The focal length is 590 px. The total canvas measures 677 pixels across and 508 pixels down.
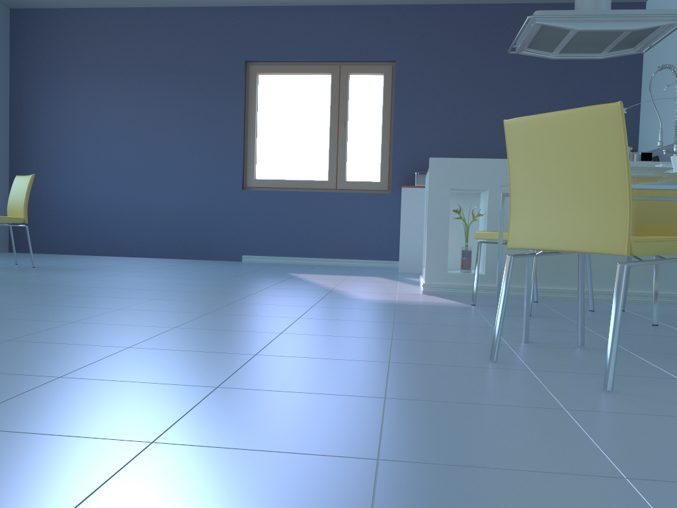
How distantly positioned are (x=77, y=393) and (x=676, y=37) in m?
5.15

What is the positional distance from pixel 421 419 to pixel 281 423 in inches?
11.0

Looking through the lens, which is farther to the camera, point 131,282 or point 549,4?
point 549,4

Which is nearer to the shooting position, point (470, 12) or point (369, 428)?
point (369, 428)

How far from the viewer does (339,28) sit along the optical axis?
222 inches

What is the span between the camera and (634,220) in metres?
2.85

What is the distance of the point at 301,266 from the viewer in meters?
5.46

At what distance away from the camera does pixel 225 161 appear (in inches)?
229

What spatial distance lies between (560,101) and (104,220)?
461 centimetres

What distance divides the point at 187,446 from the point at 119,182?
5.44 metres

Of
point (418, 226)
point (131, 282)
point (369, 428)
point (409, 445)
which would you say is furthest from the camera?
point (418, 226)

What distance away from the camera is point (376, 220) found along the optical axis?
5.67 metres

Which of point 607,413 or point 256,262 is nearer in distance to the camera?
point 607,413

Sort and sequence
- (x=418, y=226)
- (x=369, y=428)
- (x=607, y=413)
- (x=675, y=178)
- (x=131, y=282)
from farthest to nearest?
1. (x=418, y=226)
2. (x=131, y=282)
3. (x=675, y=178)
4. (x=607, y=413)
5. (x=369, y=428)

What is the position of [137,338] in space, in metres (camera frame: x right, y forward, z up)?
(-0.64, 1.88, -0.27)

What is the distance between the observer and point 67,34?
5945mm

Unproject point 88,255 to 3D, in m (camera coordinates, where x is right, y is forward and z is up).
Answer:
(-2.56, 6.02, -0.02)

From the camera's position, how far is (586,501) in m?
0.84

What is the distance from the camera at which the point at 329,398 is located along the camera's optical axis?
1298mm

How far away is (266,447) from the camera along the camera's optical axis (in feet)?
3.29

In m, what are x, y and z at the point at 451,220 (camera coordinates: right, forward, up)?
(0.73, 3.78, 0.22)

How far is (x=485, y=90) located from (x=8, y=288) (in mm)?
4308

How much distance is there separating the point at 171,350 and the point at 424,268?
2.11 m
